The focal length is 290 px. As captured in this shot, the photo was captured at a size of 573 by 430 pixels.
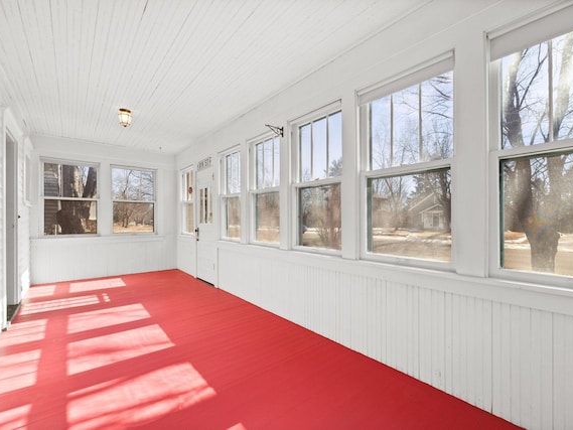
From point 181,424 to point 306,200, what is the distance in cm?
242

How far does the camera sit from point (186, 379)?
7.58 feet

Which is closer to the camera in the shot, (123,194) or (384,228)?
(384,228)

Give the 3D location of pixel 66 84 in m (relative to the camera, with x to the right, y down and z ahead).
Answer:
(-2.67, -1.60, 3.59)

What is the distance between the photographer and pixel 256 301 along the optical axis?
4195 mm

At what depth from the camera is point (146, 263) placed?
271 inches

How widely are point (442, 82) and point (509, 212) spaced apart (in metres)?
1.11

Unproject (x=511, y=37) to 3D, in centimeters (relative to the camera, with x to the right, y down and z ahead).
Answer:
(146, -115, 182)

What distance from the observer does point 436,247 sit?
7.41 ft

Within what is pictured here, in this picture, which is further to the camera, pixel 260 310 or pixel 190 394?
pixel 260 310

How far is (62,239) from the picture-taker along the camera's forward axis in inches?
234

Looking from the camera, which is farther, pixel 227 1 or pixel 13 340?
pixel 13 340

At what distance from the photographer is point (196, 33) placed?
2553 millimetres

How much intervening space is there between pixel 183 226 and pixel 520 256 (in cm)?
663

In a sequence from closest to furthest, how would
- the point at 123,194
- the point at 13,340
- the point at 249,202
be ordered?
the point at 13,340 → the point at 249,202 → the point at 123,194

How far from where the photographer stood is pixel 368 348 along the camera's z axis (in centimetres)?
263

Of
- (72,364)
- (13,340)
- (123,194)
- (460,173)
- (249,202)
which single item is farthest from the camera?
(123,194)

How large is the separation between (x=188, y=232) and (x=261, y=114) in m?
3.92

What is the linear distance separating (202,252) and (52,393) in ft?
12.4

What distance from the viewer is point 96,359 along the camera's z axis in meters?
2.67

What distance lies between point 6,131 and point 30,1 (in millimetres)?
2315

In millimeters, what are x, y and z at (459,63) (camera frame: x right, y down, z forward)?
(1235, -1076, 2010)

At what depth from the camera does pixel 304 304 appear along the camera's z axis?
336 centimetres
